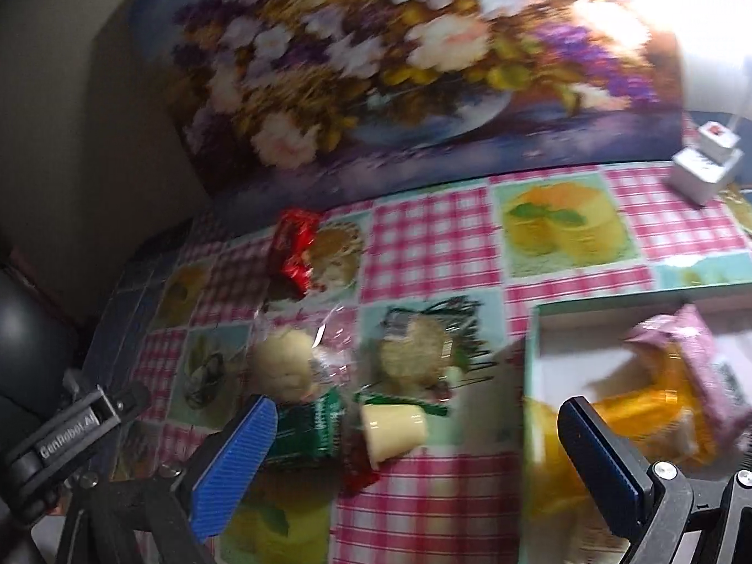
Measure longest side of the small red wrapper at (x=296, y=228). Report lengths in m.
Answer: 0.08
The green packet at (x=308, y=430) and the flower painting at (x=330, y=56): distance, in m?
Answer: 0.33
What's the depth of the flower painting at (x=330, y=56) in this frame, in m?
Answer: 0.26
